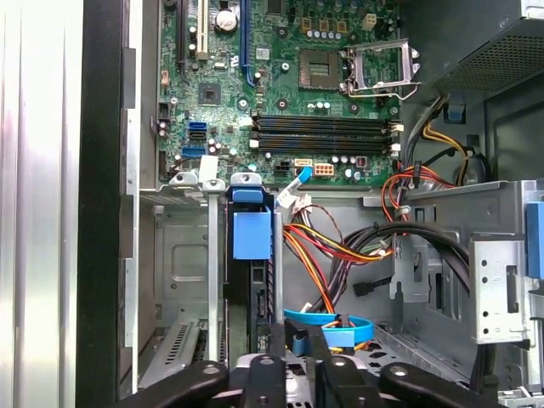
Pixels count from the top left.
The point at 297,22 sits 348 mm from the camera.
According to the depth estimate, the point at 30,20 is 331 mm from the camera.
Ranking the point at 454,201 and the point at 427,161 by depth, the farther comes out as the point at 427,161.
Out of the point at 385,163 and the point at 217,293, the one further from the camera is the point at 385,163.
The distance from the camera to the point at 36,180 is 326 mm.
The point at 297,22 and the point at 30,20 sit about 268 mm from each other.
